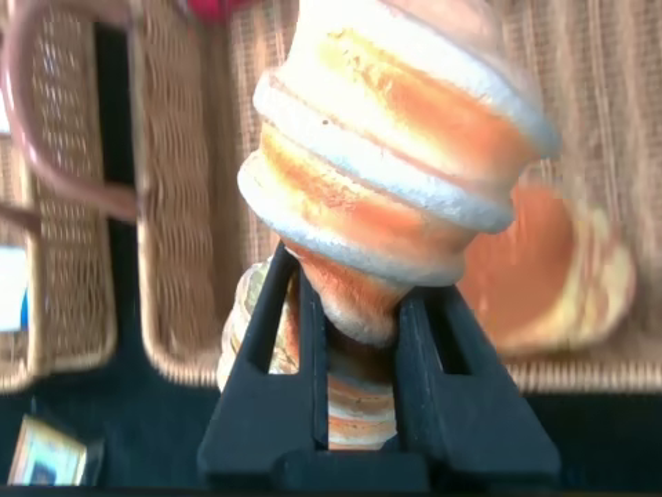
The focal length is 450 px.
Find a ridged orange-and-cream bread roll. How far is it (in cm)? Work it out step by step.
Pixel: (407, 129)
Edges: (270, 226), (506, 59)
Apparent span = √((506 - 270)² + (226 - 59)²) = 289 px
Actual span ≈ 5.2 cm
Depth = focal length × actual span / apparent span = 450 × 5.2 / 289 = 8.1 cm
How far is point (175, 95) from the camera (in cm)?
26.9
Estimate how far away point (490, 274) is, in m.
0.20
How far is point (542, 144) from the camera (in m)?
0.09
